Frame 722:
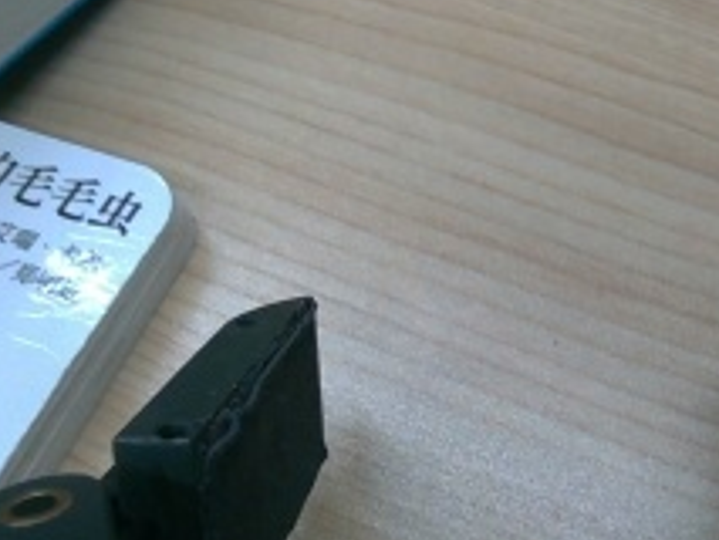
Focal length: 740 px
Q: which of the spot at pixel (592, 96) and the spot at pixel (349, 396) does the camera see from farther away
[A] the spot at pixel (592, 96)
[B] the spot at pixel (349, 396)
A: A
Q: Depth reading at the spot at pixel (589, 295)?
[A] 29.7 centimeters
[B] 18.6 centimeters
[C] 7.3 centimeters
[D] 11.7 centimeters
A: D
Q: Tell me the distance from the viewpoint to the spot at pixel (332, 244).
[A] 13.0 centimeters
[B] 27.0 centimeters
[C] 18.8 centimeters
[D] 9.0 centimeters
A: A
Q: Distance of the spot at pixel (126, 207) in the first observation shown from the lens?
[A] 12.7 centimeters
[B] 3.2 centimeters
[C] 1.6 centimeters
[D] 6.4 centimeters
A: A
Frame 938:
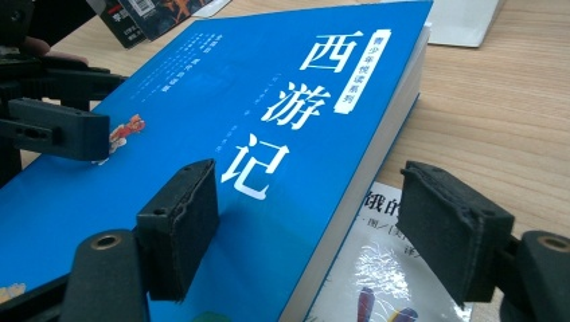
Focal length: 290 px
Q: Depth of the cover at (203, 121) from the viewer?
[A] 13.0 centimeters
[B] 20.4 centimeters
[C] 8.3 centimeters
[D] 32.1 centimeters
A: A
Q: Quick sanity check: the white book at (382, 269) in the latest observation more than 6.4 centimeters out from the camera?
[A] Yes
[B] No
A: A
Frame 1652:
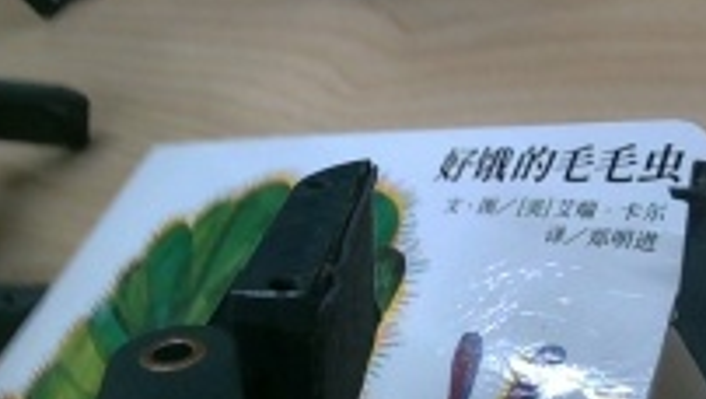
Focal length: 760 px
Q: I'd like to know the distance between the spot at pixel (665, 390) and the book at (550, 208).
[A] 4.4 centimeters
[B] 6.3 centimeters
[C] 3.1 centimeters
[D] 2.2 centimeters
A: A
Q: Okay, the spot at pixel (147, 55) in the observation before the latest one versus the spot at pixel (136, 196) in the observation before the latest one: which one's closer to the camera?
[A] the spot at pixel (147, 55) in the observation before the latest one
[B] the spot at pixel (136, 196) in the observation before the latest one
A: B
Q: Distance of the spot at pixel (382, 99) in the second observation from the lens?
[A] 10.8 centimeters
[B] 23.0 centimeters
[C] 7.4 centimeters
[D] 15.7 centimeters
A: A
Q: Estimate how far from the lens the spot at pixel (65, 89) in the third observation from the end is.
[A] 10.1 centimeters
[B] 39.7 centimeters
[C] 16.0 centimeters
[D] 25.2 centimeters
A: C
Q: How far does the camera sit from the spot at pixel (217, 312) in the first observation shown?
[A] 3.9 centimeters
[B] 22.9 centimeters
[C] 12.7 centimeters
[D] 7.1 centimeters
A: C
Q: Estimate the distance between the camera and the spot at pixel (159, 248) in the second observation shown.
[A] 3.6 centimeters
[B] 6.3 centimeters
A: B
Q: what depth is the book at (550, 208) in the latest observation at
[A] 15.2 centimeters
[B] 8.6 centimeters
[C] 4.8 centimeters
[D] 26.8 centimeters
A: A
